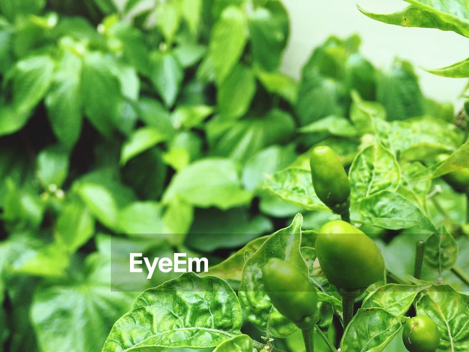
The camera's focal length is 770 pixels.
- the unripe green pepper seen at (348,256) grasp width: 16 mm
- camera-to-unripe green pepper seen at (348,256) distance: 211 mm
